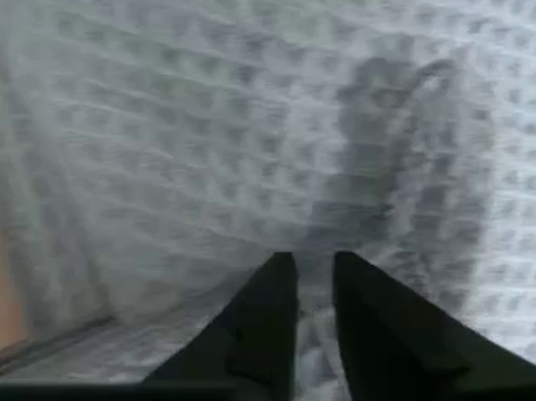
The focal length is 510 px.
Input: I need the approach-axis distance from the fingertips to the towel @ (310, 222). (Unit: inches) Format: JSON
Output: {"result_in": 0.5}
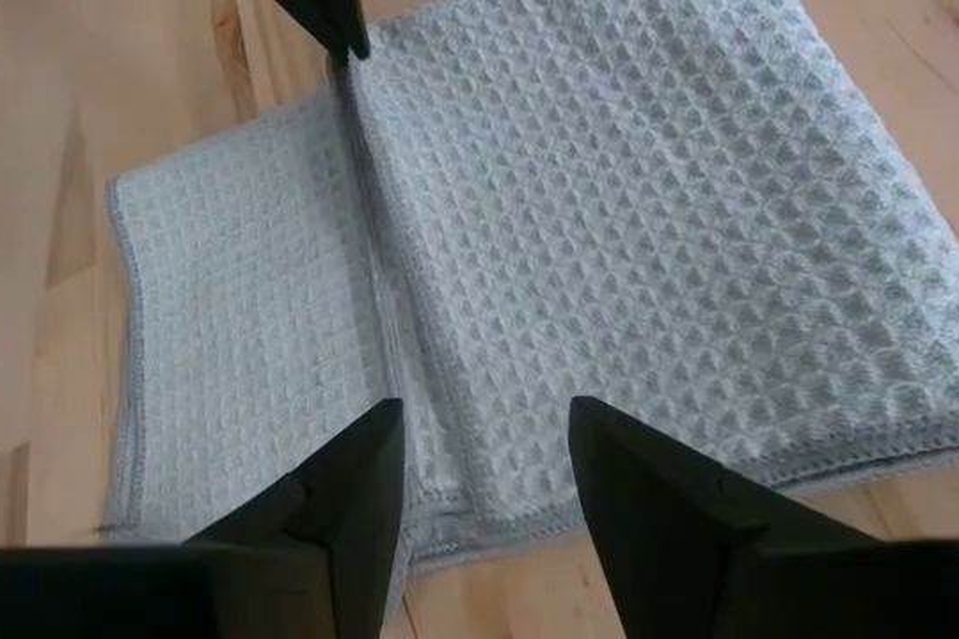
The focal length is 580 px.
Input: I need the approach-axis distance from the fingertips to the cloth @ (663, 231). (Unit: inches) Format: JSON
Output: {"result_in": 2.8}
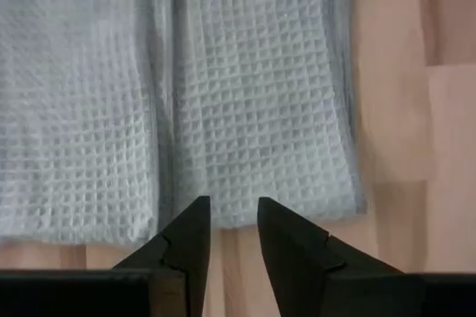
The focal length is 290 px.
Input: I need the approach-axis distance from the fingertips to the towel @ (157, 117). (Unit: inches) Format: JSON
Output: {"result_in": 3.3}
